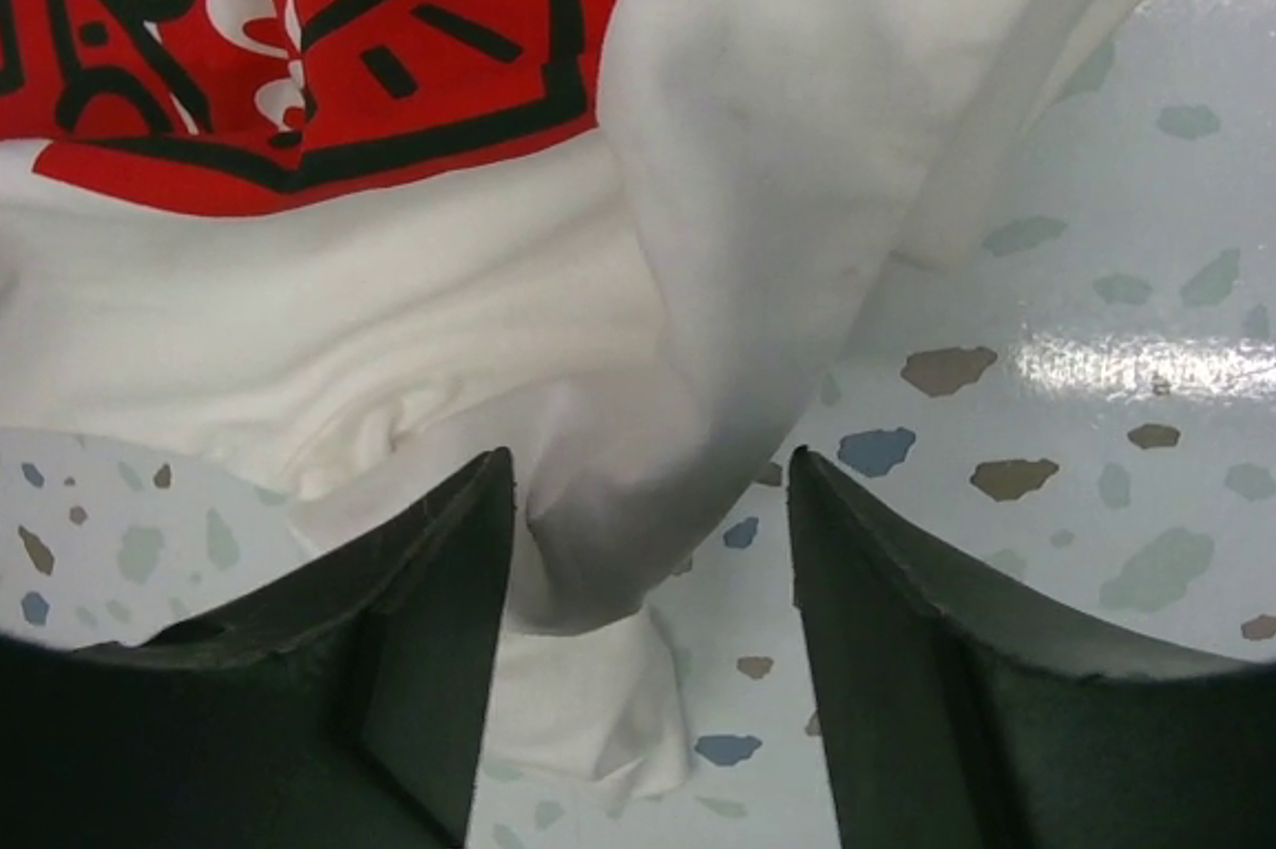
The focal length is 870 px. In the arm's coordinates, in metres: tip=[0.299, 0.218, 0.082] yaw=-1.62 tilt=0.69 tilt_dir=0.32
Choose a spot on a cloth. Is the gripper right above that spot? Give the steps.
Cloth: at (377, 155)
Where the gripper would land: (648, 474)
Error right in the picture ~ -0.063 m
Error up in the picture ~ 0.053 m
Picture right, in the arm's axes = (cos(yaw), sin(yaw)) = (cos(-1.62), sin(-1.62)) = (-0.049, -0.999)
Picture up, in the arm's axes = (-sin(yaw), cos(yaw)) = (0.999, -0.049)
Move = error right * picture right + error up * picture up = -0.063 * (-0.049, -0.999) + 0.053 * (0.999, -0.049) = (0.056, 0.060) m
Target = tip + move = (0.299, 0.218) + (0.056, 0.060) = (0.355, 0.278) m
Distance to move = sqrt(0.056**2 + 0.060**2) = 0.082 m
Lined up (within 0.02 m)? 0.082 >= 0.02, so no
